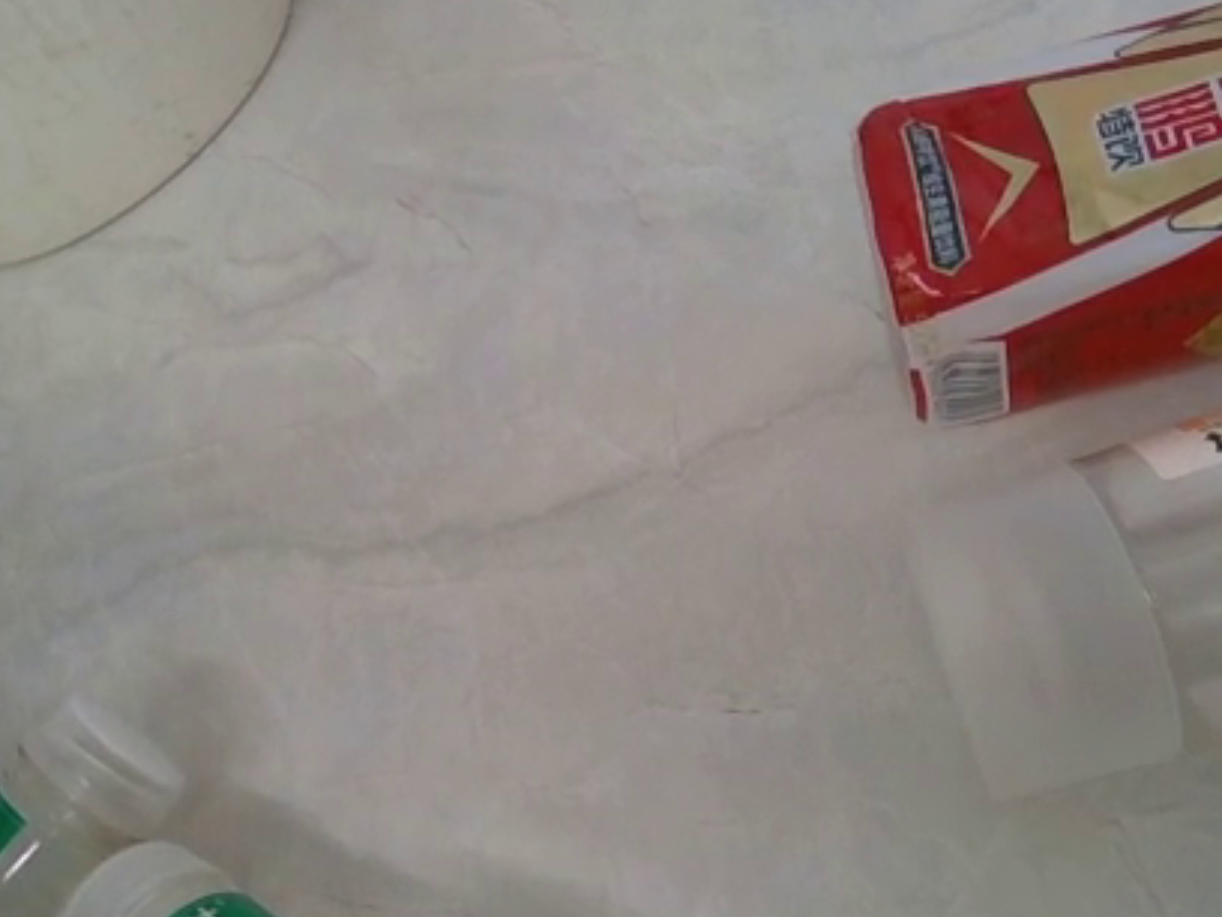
### Jaw opening for the frosted cap at pixel (1034, 600)? A rough figure will do. Write numbers in words.
Three centimetres.

### Measure longest side of the frosted cap at pixel (1034, 600). A rough figure will do. Write numbers in words.
Five centimetres.

